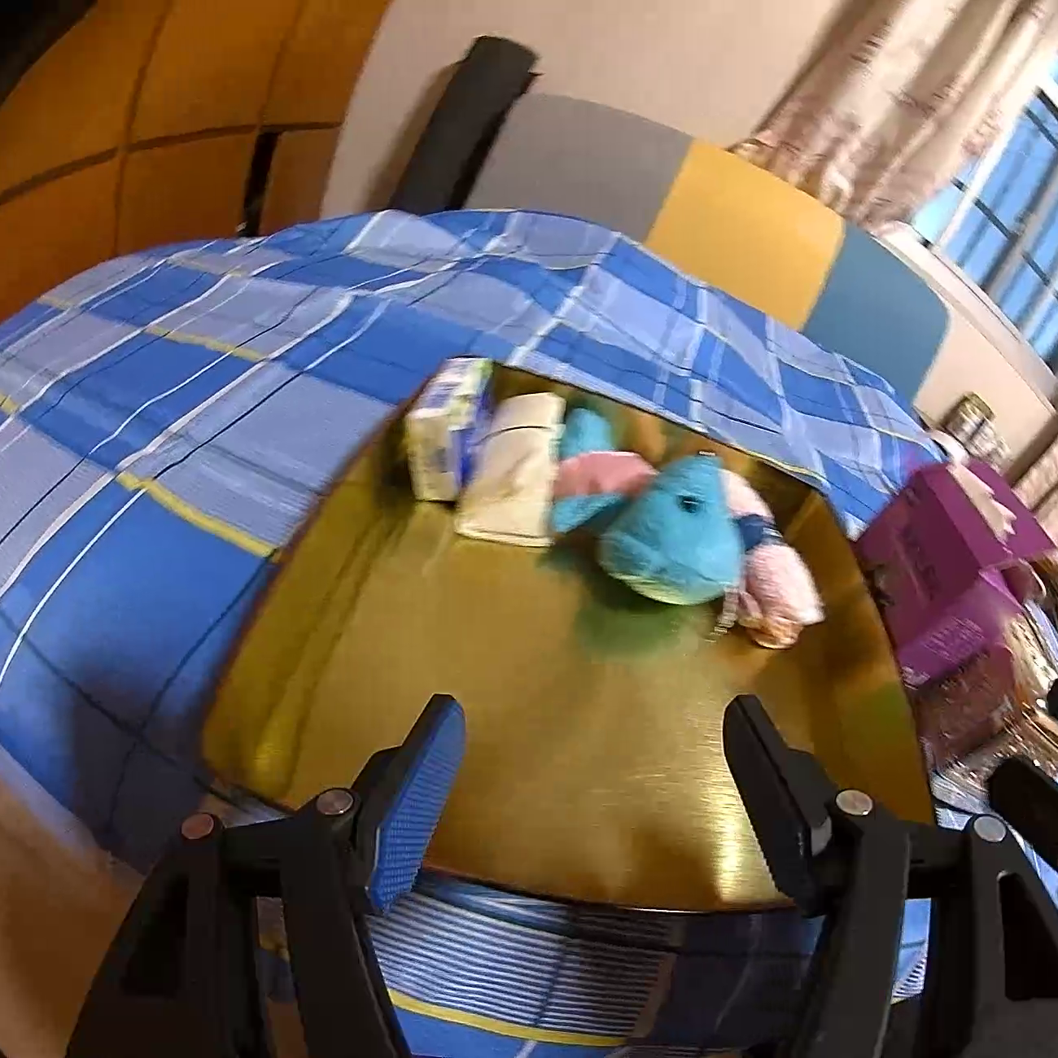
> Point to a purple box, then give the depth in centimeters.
(944, 562), 22.1 cm
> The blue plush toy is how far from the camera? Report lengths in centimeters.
22.2 cm
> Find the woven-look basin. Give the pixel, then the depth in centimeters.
not visible
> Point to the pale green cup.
no pale green cup in view
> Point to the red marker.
no red marker in view
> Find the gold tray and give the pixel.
(574, 733)
